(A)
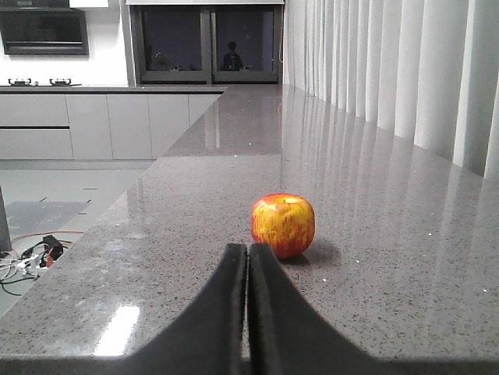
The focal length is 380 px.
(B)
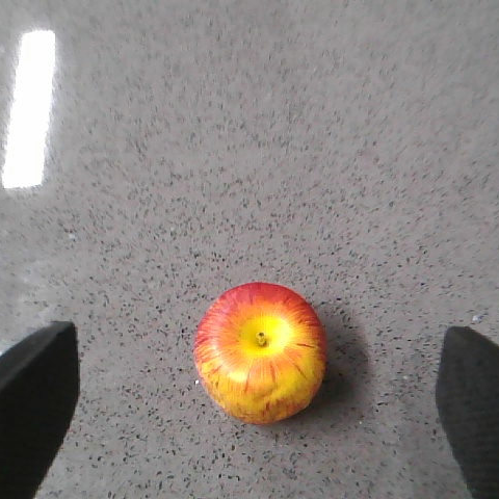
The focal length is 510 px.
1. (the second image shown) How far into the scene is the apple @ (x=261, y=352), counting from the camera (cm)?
Roughly 26.1 centimeters
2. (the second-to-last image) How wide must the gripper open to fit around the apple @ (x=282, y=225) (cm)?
Roughly 7.0 centimeters
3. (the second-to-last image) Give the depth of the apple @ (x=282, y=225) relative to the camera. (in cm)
Roughly 39.7 centimeters
